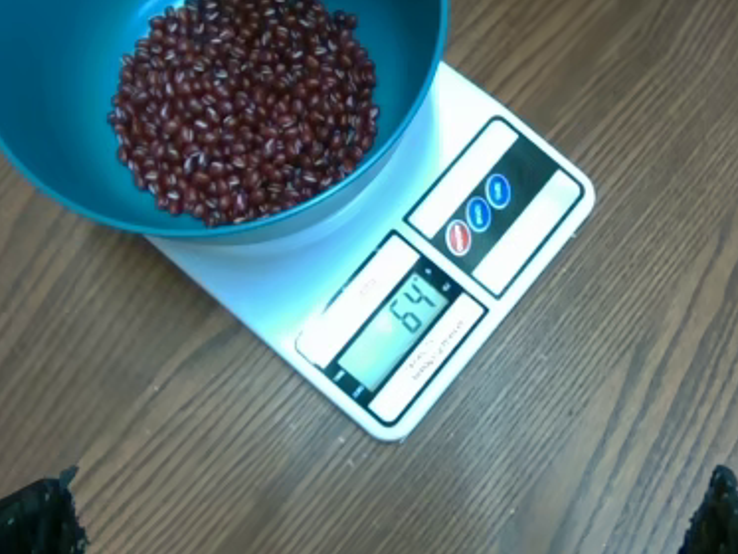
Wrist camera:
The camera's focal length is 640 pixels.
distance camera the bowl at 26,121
about 23.8 cm

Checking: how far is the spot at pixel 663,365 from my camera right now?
about 28.5 cm

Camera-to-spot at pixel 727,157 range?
about 30.8 cm

